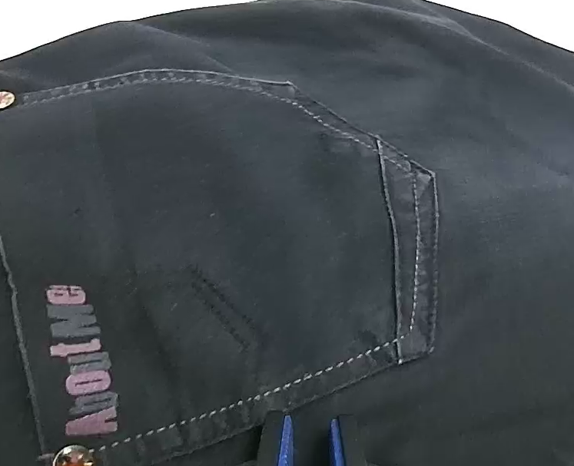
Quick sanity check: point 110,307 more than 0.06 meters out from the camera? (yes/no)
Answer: Yes
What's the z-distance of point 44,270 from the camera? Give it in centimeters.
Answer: 12.2 centimeters
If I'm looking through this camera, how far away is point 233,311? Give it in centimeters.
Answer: 12.7 centimeters
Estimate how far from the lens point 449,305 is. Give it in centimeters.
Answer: 14.6 centimeters
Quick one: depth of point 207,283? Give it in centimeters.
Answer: 12.8 centimeters
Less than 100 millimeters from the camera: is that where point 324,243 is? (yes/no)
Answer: No
